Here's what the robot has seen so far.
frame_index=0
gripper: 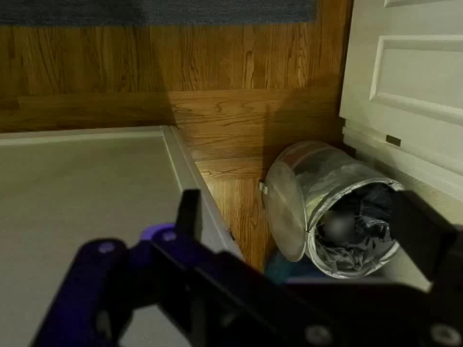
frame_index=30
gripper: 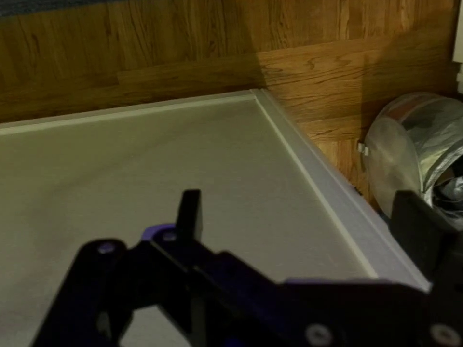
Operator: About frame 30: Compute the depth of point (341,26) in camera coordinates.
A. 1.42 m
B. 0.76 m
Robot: A. 1.42 m
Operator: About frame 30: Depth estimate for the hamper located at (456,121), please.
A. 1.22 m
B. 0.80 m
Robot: A. 1.22 m
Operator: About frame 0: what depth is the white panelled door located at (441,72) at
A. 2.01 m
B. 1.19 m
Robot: B. 1.19 m
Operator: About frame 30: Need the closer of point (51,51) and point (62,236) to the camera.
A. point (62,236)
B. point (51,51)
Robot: A. point (62,236)
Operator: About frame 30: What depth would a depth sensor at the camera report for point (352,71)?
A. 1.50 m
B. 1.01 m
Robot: A. 1.50 m
